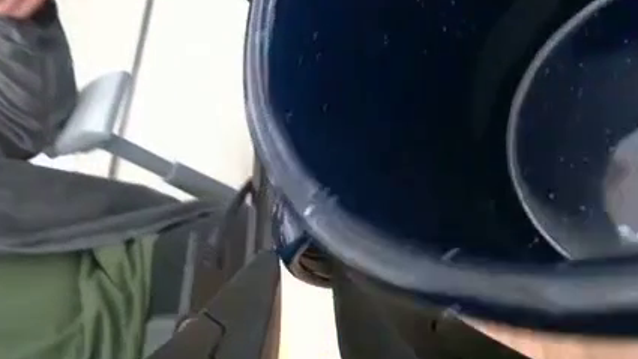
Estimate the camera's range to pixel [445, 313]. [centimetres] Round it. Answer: Its depth is about 7 cm.
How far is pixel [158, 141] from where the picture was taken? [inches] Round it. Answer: The depth is 74 in.
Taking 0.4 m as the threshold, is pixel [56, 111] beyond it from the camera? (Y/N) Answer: Y
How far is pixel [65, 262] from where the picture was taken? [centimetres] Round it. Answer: It's roughly 59 cm from the lens.
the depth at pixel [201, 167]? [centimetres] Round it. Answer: Its depth is about 164 cm.
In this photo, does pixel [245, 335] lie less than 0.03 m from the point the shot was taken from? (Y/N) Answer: N
